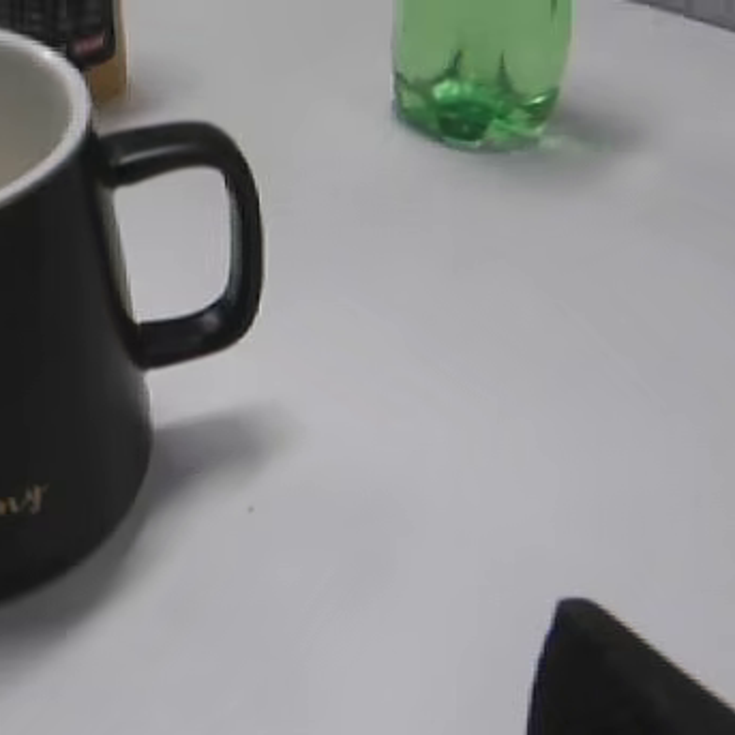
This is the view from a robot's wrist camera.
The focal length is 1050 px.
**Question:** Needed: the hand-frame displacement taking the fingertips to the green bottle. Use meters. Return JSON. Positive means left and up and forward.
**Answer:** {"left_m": -0.076, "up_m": 0.053, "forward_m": 0.275}

